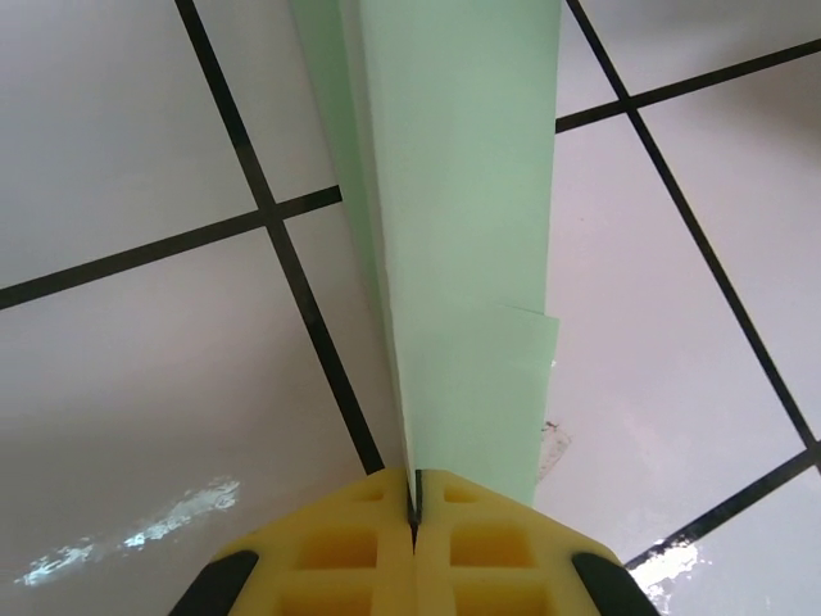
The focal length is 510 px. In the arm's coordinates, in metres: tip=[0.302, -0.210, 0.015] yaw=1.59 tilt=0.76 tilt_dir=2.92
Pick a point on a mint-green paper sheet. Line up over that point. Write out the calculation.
Mint-green paper sheet: at (438, 89)
Going straight down, the gripper lands at: (406, 492)
Gap right in the image ≈ 0.007 m
Gap up in the image ≈ 0.093 m
Image right, in the arm's axes = (cos(yaw), sin(yaw)) = (cos(1.59), sin(1.59)) = (-0.019, 1.000)
Image up, in the arm's axes = (-sin(yaw), cos(yaw)) = (-1.000, -0.019)
Move = gap right · image right + gap up · image up = 0.007 · (-0.019, 1.000) + 0.093 · (-1.000, -0.019) = (-0.093, 0.005) m
New position = tip + move = (0.302, -0.210) + (-0.093, 0.005) = (0.209, -0.205) m
Length of the move = √((-0.093)² + 0.005²) = 0.093 m
Already lined up (within 0.02 m)? 0.093 ≥ 0.02, so no
